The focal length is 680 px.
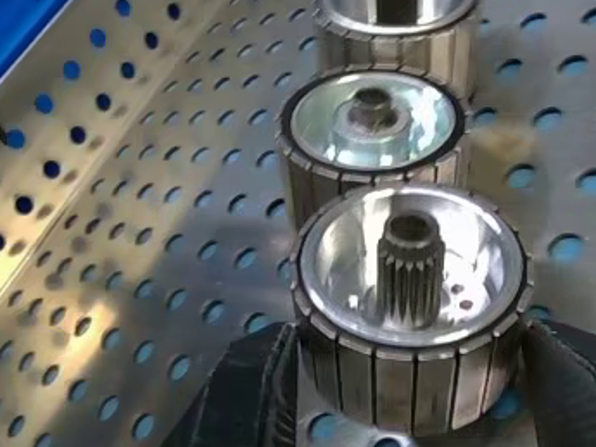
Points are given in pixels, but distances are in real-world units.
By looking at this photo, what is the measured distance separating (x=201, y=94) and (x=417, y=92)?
0.112 meters

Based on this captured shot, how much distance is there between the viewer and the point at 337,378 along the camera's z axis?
100 mm

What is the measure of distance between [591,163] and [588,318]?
36mm

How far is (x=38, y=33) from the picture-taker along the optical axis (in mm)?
225

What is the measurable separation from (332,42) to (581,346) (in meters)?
0.094

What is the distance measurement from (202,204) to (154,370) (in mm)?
52

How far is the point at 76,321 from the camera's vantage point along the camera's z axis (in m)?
0.190

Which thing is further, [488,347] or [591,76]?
[591,76]

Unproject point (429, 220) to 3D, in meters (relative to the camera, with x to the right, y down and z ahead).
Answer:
(0.019, 0.000, 0.096)

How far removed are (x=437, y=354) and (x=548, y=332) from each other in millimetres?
17

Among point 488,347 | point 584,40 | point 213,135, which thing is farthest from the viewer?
point 213,135

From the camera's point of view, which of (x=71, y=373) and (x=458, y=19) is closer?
(x=458, y=19)

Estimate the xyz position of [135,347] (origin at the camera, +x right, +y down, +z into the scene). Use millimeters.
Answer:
(-41, 32, 171)

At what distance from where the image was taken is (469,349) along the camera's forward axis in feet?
0.291

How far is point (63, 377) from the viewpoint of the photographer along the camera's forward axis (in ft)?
0.587

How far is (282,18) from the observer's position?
0.232 m

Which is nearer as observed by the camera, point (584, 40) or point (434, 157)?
point (434, 157)

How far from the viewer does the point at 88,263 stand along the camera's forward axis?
204 millimetres

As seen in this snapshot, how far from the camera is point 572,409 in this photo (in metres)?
0.079

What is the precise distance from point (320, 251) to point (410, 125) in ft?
0.118

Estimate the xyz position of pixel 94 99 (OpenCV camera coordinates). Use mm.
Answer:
(-69, -42, 240)

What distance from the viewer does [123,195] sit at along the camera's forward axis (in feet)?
0.713

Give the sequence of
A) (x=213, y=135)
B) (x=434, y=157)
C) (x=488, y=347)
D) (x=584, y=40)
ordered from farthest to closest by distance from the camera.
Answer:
(x=213, y=135)
(x=584, y=40)
(x=434, y=157)
(x=488, y=347)
